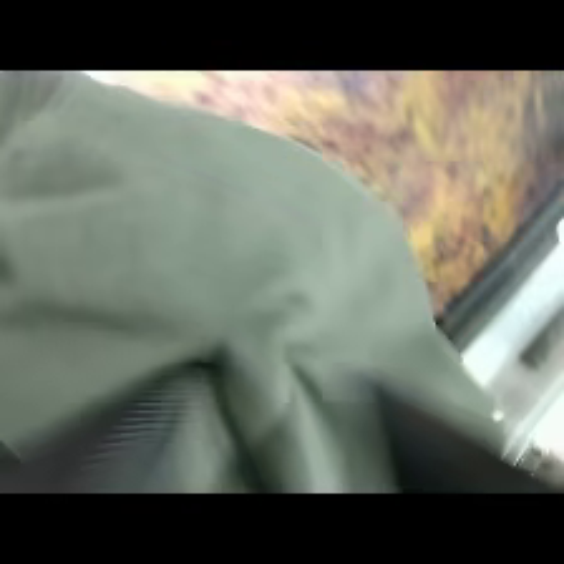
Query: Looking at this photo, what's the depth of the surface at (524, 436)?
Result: Roughly 51.4 cm
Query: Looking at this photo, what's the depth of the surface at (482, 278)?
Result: Roughly 51.5 cm
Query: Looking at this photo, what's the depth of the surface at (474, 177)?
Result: Roughly 49.9 cm
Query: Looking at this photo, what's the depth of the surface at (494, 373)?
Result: Roughly 51.2 cm
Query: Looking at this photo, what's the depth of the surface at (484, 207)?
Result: Roughly 50.8 cm
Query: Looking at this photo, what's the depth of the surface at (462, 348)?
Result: Roughly 49.8 cm
